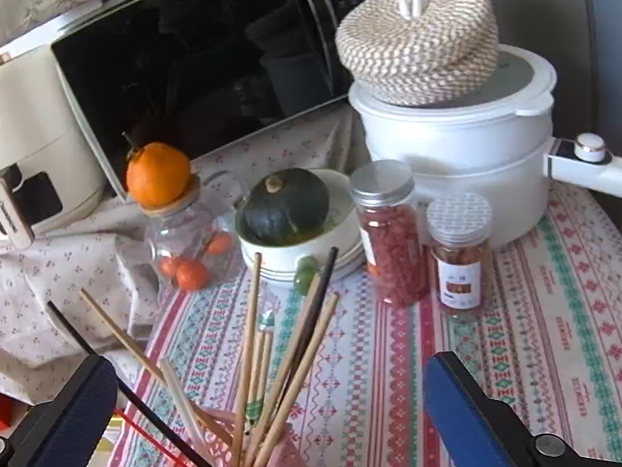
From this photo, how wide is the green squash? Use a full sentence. The breadth of the green squash is about 10.2cm.
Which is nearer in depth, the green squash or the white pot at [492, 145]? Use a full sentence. Between the green squash and the white pot at [492, 145], the one that comes first in depth is the white pot.
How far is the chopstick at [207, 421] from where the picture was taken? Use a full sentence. The camera is separated from the chopstick at [207, 421] by 28.4cm.
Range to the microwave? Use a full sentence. The picture puts the microwave at a depth of 53.3cm.
